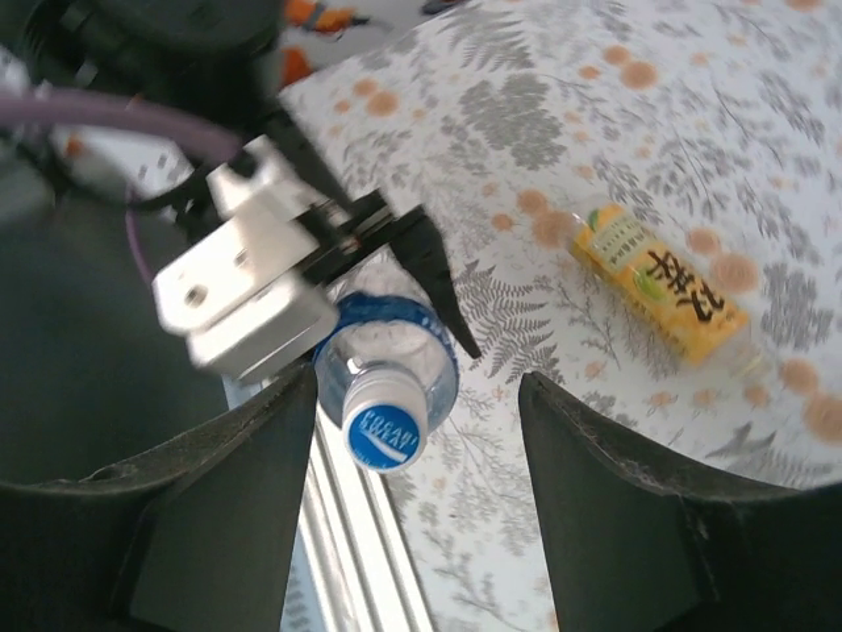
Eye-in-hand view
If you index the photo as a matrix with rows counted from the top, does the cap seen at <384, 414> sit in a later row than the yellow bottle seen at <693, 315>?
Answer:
yes
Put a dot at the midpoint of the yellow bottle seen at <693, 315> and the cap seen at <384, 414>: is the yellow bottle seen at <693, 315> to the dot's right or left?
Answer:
right
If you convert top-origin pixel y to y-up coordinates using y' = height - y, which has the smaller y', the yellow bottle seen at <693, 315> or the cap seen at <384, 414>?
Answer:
the cap
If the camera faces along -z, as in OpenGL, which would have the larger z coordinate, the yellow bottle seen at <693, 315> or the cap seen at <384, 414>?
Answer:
the cap
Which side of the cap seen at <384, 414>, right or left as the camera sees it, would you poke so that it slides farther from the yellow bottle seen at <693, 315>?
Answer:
right
